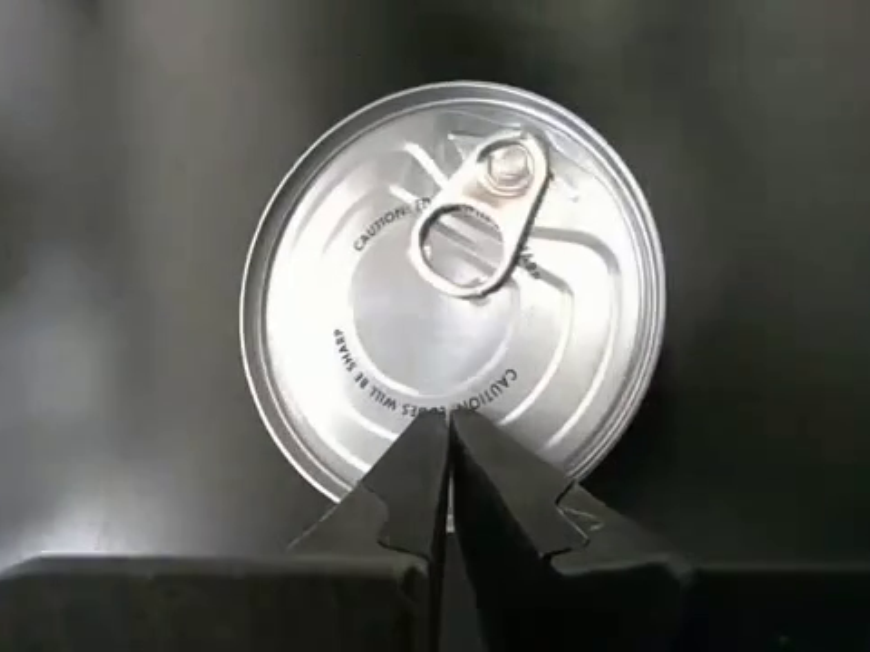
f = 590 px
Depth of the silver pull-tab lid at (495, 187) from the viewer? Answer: The silver pull-tab lid at (495, 187) sits about 4.9 in away.
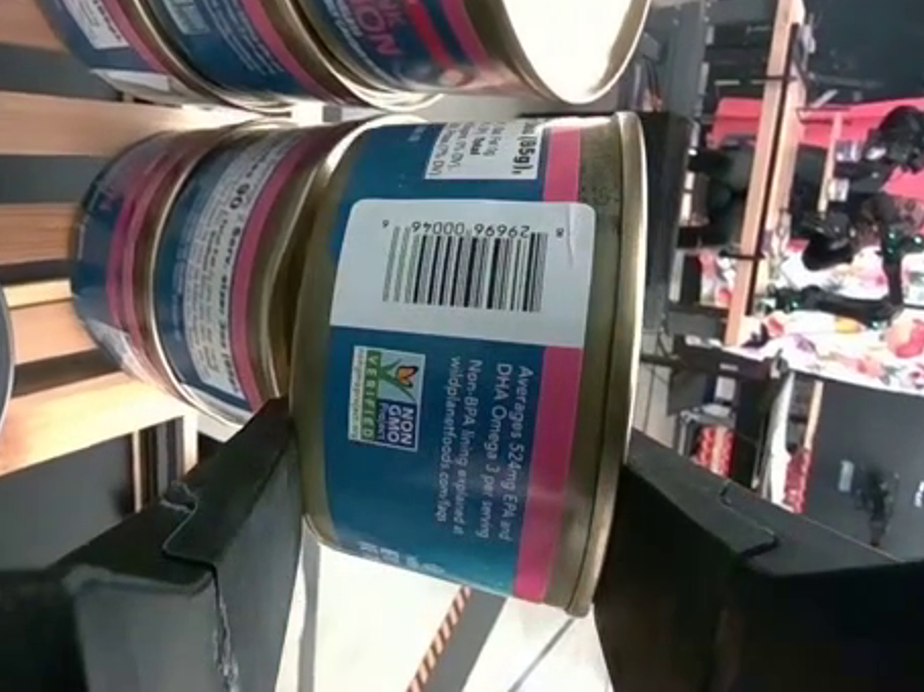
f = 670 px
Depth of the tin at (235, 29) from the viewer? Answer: The tin at (235, 29) sits about 5.2 in away.
